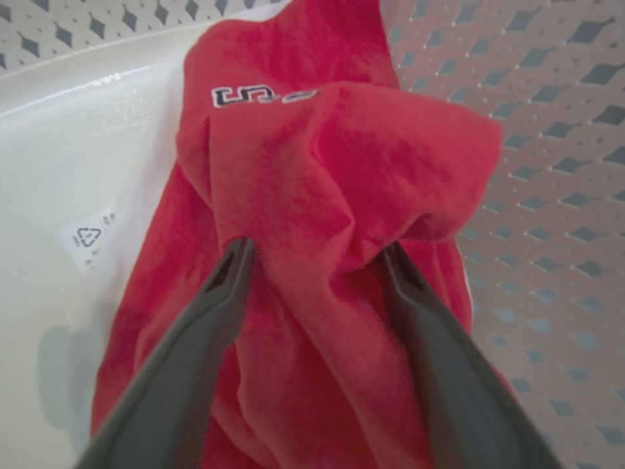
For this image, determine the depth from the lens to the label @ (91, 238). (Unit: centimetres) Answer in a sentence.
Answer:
I'd say 13.8 cm.
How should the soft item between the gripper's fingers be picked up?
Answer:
Pinch a raised fold and lift
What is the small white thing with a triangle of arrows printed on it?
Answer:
A label with a recycling symbol
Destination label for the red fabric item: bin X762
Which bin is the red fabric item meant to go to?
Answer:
The red fabric item should go to bin X762.
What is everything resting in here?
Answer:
It is resting in a pale plastic basket with diamond-shaped holes in its sides.
